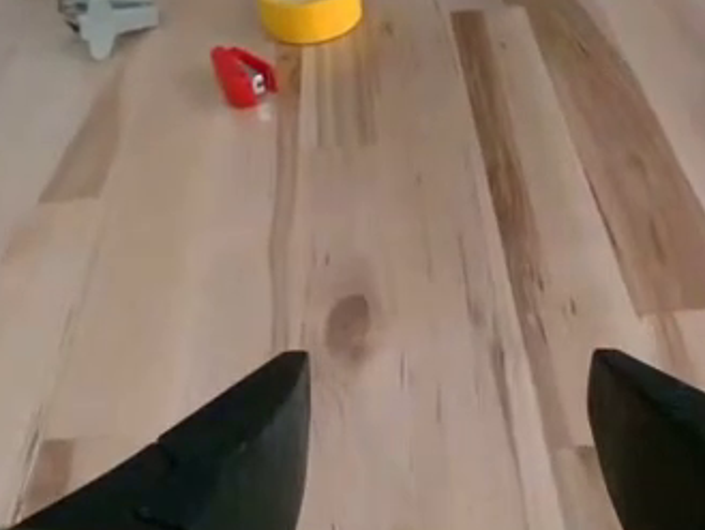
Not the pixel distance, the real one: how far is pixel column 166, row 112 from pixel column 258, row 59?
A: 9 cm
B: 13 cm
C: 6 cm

C

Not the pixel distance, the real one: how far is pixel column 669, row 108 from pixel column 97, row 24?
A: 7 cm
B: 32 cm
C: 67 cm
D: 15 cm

B

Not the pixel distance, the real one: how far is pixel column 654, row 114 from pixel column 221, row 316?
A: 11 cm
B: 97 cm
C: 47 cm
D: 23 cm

D

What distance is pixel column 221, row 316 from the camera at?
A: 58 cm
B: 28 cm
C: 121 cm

B

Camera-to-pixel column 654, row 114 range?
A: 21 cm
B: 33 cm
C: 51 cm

B

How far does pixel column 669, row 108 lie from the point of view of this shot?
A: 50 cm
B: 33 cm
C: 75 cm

B

